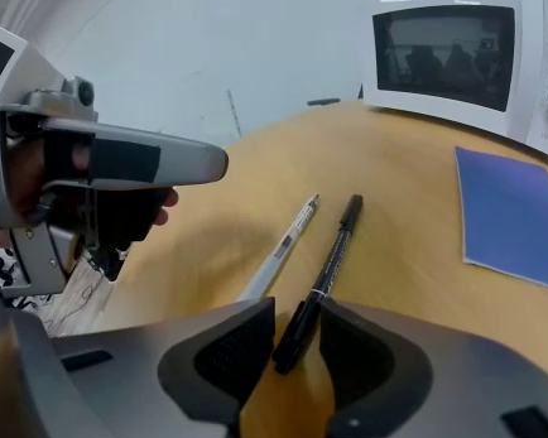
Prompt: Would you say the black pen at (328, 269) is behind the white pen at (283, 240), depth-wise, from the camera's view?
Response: nope

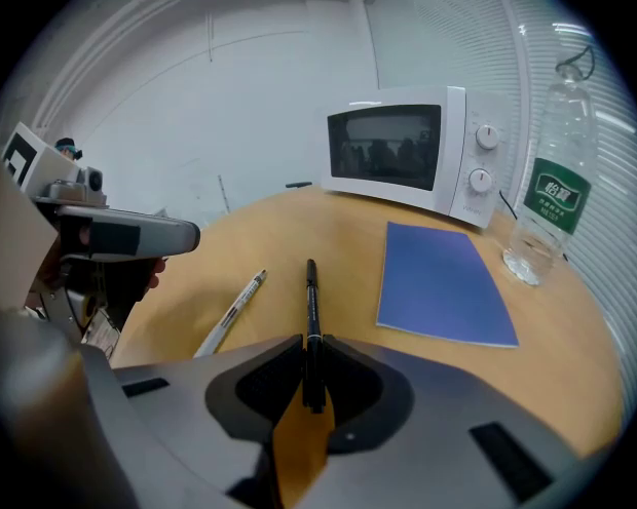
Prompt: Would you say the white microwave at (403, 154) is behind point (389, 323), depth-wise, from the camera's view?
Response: yep

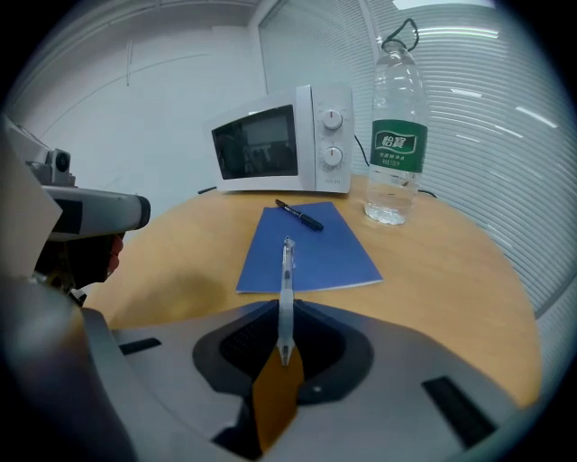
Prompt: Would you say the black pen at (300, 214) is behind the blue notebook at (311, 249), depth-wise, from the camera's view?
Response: yep

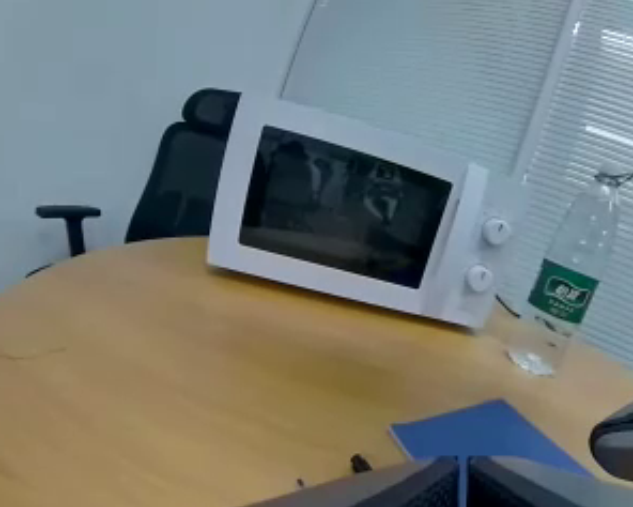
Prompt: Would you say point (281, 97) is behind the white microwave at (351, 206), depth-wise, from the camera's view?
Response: yep

